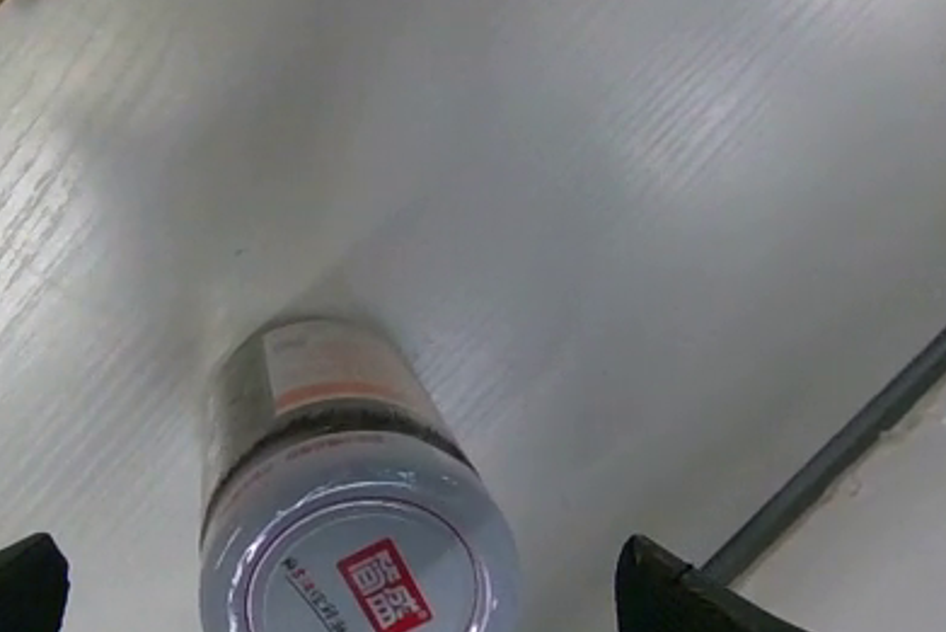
> Give me the fingertip distance to the red-and-white-lidded jar at x=354, y=599. Use centimetres.
3.1
